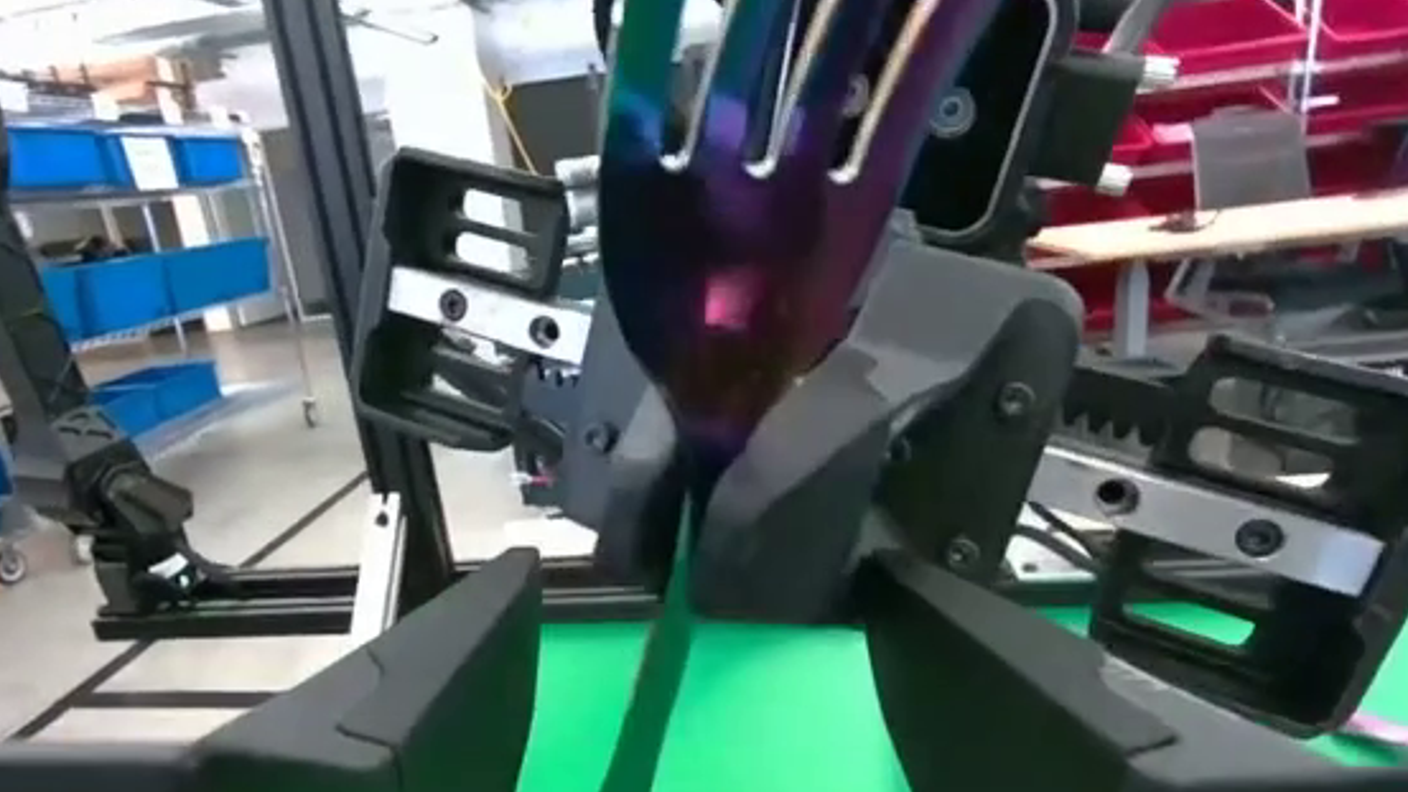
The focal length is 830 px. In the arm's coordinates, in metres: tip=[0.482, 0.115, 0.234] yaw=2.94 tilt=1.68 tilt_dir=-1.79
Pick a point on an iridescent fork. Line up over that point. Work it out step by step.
Iridescent fork: at (752, 205)
Going straight down, the gripper lands: below the image
Error right in the image ≈ 0.010 m
Error up in the image ≈ -0.016 m, after correcting for the viewing angle (in raw pixels, the point is above the landing spot)
Image right, in the arm's axes = (cos(yaw), sin(yaw)) = (cos(2.94), sin(2.94)) = (-0.980, 0.200)
Image up, in the arm's axes = (-sin(yaw), cos(yaw)) = (-0.200, -0.980)
Move = error right · image right + error up · image up = 0.010 · (-0.980, 0.200) + (-0.016) · (-0.200, -0.980) = (-0.007, 0.018) m
Target = tip + move = (0.482, 0.115) + (-0.007, 0.018) = (0.475, 0.133) m
Length of the move = √((-0.007)² + 0.018²) = 0.019 m
Lined up already (within 0.02 m)? 0.019 < 0.02, so yes
